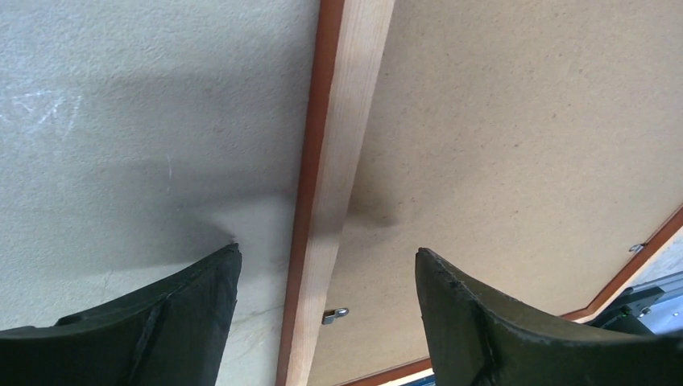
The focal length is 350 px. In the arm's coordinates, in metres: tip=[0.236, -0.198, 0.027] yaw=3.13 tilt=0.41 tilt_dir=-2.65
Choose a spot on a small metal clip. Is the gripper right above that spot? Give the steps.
Small metal clip: at (340, 313)
Where the gripper would land: (326, 248)
Error right in the image ≈ 0.012 m
Error up in the image ≈ -0.070 m
Image right, in the arm's axes = (cos(yaw), sin(yaw)) = (cos(3.13), sin(3.13)) = (-1.000, 0.012)
Image up, in the arm's axes = (-sin(yaw), cos(yaw)) = (-0.012, -1.000)
Move = error right * image right + error up * image up = 0.012 * (-1.000, 0.012) + (-0.070) * (-0.012, -1.000) = (-0.011, 0.070) m
Target = tip + move = (0.236, -0.198) + (-0.011, 0.070) = (0.225, -0.128) m
Length of the move = sqrt((-0.011)^2 + 0.070^2) = 0.071 m
Lined up (within 0.02 m)? 0.071 >= 0.02, so no
